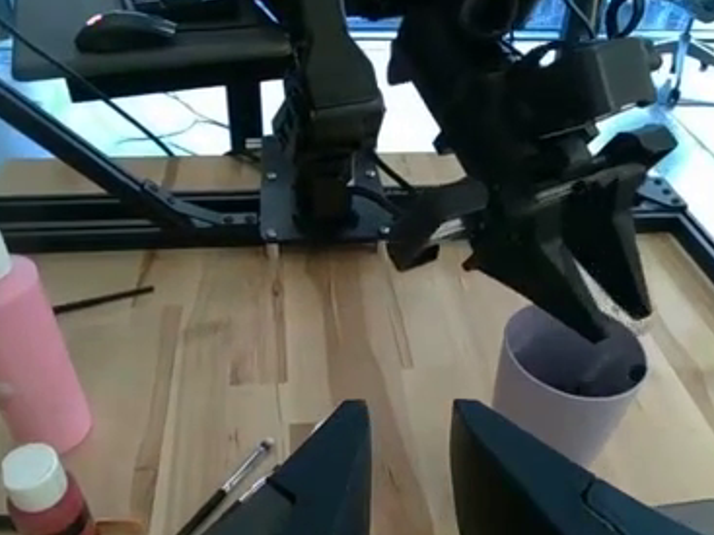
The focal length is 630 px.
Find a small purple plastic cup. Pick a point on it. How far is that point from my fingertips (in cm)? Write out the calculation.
Where the fingertips would meet: at (419, 420), depth ≈ 10.9 cm
Small purple plastic cup: at (565, 407), depth ≈ 31.0 cm
Ahead = object depth − fingertip depth = 31.0 − 10.9 = 20.1 cm
Right of the fingertips ≈ 9.1 cm
Down from the fingertips ≈ 2.8 cm
Distance = √(ahead² + right² + down²) = √(20.1² + 9.1² + 2.8²) = 22.2 cm
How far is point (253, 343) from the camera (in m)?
0.505
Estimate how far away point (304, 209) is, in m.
0.597
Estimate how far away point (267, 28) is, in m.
0.854
